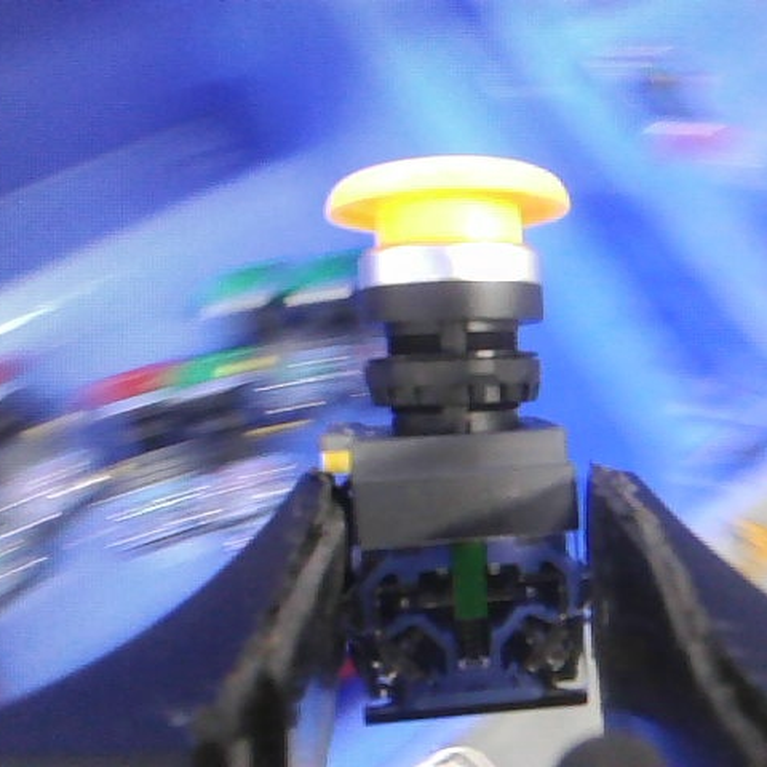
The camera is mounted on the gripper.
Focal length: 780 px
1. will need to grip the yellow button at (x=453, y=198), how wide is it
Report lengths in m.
0.012
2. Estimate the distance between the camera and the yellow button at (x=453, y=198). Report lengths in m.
0.114
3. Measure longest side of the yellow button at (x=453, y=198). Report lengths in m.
0.037
